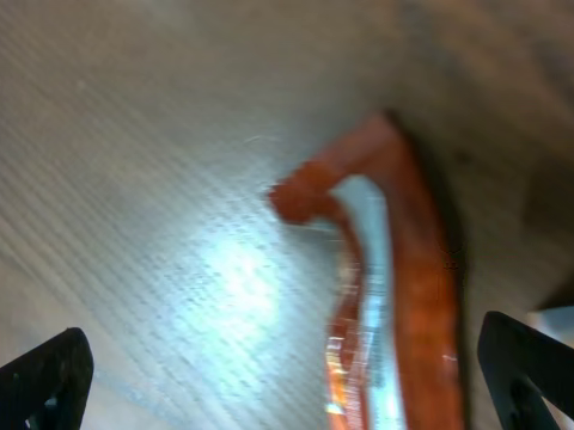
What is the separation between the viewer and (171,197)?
158mm

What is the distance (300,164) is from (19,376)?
102 mm

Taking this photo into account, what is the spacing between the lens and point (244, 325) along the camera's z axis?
0.526 feet

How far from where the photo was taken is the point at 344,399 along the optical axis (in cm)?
14.1

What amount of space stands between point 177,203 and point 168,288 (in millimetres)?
39

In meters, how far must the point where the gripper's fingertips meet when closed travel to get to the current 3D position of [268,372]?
0.073

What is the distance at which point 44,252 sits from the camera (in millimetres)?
183

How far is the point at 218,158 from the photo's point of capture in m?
0.149

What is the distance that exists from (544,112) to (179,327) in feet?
0.515

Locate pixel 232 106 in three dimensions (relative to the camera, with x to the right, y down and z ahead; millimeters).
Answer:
(-20, -40, 144)

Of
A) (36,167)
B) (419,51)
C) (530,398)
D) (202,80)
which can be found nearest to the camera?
(530,398)

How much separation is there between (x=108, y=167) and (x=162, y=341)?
0.264 feet

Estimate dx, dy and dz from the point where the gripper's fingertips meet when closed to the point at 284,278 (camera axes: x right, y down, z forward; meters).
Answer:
(0.002, -0.010, 0.057)

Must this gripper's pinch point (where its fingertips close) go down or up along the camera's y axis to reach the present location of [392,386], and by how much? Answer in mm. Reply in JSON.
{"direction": "down", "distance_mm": 25}

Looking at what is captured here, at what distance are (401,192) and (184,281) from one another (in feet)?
0.313

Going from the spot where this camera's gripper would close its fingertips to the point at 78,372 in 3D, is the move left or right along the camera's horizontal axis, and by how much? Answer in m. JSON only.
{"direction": "left", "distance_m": 0.046}

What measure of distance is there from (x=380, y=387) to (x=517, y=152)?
8.9 centimetres

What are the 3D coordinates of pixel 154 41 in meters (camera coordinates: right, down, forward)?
(-0.051, -0.067, 0.147)

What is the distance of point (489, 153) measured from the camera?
12.4 centimetres

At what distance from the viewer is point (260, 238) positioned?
0.495 feet

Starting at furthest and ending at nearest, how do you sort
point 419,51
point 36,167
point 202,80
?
point 36,167, point 202,80, point 419,51

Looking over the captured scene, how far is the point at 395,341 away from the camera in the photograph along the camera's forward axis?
0.133 meters

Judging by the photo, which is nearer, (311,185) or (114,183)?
(311,185)

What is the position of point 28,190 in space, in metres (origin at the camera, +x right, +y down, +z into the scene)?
(-0.123, -0.012, 0.179)

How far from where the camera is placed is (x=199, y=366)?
171 mm

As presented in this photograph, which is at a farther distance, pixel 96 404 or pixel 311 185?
pixel 96 404

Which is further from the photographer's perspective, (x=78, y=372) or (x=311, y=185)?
(x=311, y=185)
